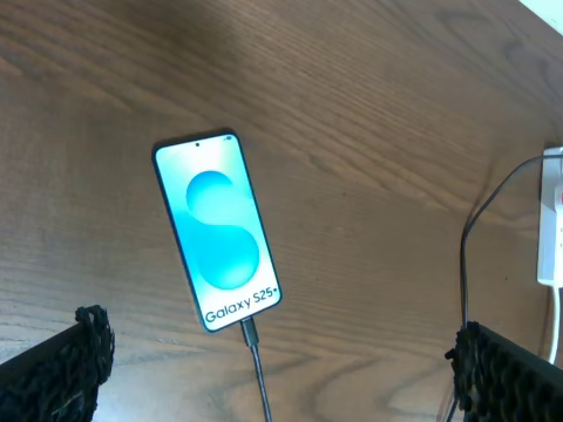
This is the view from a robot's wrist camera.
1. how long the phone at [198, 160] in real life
~16.0 cm.
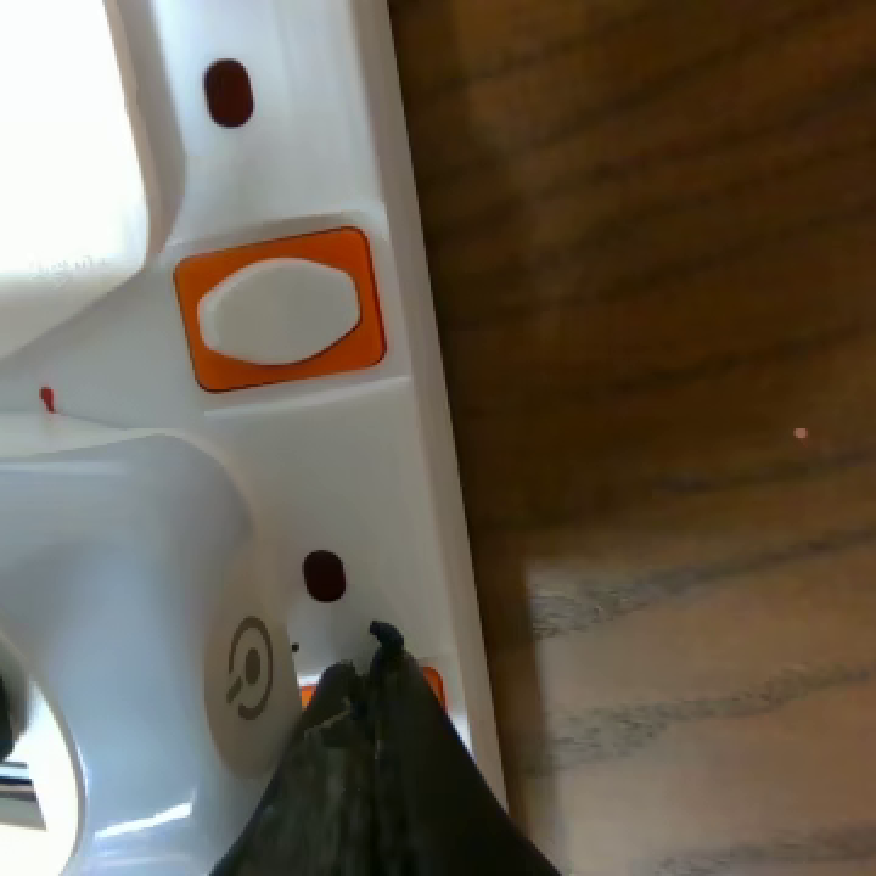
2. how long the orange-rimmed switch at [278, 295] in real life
~2.1 cm.
